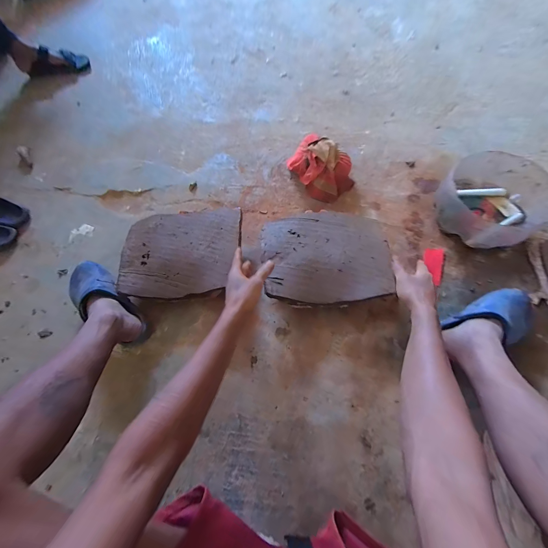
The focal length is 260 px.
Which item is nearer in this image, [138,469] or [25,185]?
[138,469]

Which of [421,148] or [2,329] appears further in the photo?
[421,148]

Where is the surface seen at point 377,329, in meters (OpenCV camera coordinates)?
(0.255, 0.137, 0.637)

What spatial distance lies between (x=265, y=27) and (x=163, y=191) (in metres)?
0.91

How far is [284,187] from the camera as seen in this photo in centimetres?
81.7

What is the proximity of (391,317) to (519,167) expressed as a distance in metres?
0.51

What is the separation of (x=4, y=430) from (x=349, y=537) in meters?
0.50

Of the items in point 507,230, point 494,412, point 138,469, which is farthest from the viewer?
point 507,230

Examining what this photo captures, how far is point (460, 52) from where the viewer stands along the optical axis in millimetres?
1010

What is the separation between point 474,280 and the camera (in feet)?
2.16

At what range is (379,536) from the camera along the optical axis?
0.48 m

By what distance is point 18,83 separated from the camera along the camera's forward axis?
1.07 m

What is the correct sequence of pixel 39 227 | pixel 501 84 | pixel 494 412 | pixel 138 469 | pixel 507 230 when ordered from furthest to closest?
1. pixel 501 84
2. pixel 39 227
3. pixel 507 230
4. pixel 494 412
5. pixel 138 469

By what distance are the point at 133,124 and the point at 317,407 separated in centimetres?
112.3

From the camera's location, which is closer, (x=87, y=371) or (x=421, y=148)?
(x=87, y=371)

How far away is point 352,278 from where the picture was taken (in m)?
0.61

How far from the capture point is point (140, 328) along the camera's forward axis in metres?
0.62

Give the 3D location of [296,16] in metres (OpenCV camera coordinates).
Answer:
(0.101, -1.144, 1.148)

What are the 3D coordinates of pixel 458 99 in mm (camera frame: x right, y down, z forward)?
(656, -618, 917)

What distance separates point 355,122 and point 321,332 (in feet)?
2.46

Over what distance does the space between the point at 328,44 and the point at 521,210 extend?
3.114 feet

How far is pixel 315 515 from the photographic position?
19.64 inches

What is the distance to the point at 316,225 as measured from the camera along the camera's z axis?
2.239 ft
